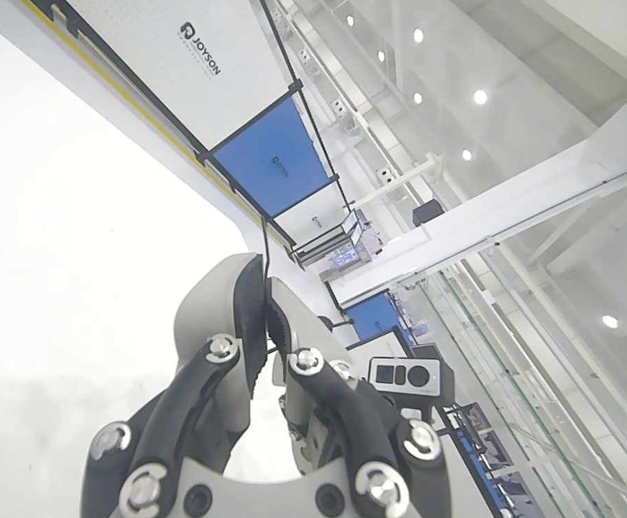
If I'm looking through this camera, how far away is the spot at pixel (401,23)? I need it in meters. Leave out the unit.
4.76
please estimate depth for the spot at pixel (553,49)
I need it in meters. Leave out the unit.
3.45
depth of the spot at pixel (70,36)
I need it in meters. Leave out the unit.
1.61
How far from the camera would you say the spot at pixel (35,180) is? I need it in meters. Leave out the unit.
0.25
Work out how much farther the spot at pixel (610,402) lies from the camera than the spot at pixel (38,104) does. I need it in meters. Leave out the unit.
3.92
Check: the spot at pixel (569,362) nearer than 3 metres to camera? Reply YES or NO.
NO
